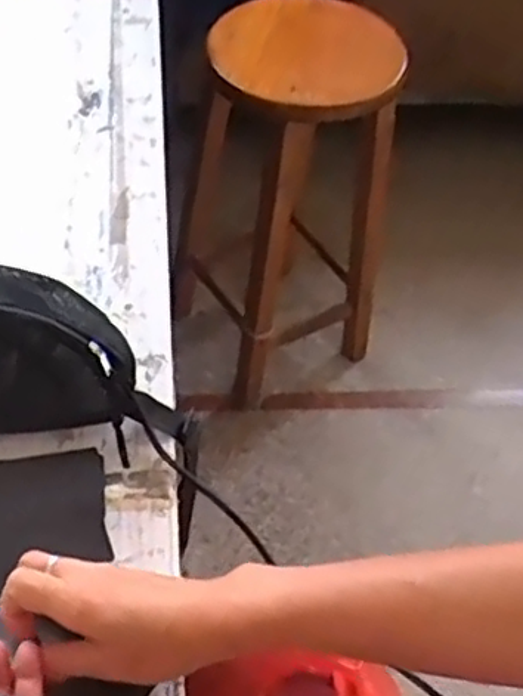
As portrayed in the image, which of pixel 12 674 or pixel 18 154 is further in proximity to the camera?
pixel 18 154

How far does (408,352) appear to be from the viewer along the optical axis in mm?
1786

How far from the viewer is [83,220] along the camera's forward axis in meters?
0.78

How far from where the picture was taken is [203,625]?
1.511 feet

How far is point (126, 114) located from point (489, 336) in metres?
1.11

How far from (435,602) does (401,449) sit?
1.20 meters

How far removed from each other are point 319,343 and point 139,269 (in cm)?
97.9

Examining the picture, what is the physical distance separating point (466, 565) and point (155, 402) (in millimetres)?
281

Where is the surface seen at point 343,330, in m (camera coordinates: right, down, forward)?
(0.155, -0.029, 1.691)

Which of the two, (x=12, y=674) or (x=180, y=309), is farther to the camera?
(x=180, y=309)

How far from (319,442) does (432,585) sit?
1189 millimetres

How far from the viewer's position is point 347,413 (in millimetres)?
1637

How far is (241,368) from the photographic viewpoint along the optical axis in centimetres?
164.3

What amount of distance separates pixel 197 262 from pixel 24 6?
0.68 metres

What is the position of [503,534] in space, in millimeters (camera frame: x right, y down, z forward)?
(437, 344, 1588)

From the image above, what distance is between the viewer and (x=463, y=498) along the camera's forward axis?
1604 mm

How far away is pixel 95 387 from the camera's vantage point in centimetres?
61.4

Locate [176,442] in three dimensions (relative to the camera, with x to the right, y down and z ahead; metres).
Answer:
(-0.064, 0.071, 0.632)

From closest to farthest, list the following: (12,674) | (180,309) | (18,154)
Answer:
(12,674) → (18,154) → (180,309)

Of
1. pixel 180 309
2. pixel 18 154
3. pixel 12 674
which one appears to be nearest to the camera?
pixel 12 674

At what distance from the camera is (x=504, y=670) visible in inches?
17.19

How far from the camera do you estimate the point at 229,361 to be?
1.64 meters
